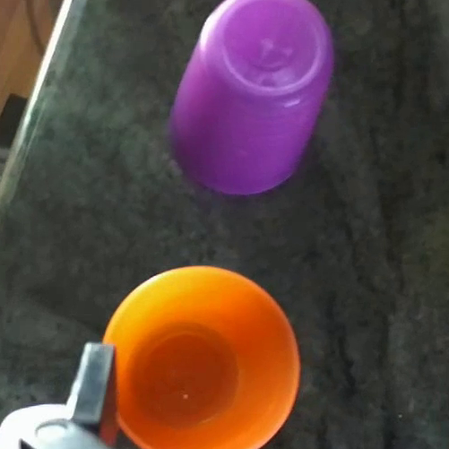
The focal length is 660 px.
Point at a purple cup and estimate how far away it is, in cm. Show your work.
Position in the image: (256, 78)
Opposite edges: (188, 67), (317, 114)
Apparent size = sqrt((317 - 188)^2 + (114 - 67)^2) = 137 px
Physical size ≈ 6.1 cm
Depth = focal length * physical size / apparent size = 660 * 6.1 / 137 = 29.4 cm
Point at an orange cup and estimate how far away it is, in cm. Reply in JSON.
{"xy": [201, 335], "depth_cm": 33.6}
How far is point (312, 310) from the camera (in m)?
0.344
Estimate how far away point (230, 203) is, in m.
0.351
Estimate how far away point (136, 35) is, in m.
0.363
